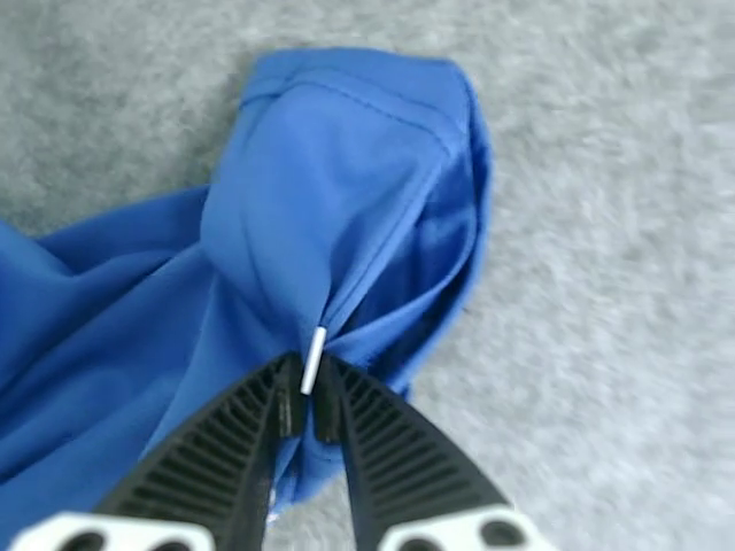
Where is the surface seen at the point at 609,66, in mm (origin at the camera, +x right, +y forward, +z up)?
(76, 159, 62)

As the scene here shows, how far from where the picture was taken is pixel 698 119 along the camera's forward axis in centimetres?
15.8

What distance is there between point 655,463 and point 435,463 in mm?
104

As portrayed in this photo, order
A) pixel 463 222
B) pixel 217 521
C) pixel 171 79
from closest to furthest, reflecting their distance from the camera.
pixel 217 521 < pixel 463 222 < pixel 171 79

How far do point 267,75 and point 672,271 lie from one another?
13.6 centimetres

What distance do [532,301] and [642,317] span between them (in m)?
0.033

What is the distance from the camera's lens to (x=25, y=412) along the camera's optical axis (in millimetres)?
148

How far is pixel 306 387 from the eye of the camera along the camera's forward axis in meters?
0.121

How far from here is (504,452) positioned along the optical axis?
6.30 inches

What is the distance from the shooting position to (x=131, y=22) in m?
0.169

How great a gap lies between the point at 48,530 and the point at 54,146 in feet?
0.453

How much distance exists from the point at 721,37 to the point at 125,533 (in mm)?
197

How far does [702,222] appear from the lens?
0.157 metres

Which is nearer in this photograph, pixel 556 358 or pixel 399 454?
pixel 399 454

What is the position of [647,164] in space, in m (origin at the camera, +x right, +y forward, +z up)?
(0.087, 0.158, 0.032)

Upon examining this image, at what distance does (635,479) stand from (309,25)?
17.2 centimetres

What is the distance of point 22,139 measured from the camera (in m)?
0.171

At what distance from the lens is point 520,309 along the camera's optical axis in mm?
160

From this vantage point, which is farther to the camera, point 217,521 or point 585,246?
point 585,246

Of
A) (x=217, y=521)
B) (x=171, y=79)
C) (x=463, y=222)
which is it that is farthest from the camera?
(x=171, y=79)

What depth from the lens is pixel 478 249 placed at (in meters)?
0.144

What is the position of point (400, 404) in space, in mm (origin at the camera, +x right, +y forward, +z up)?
(8, 107, -28)
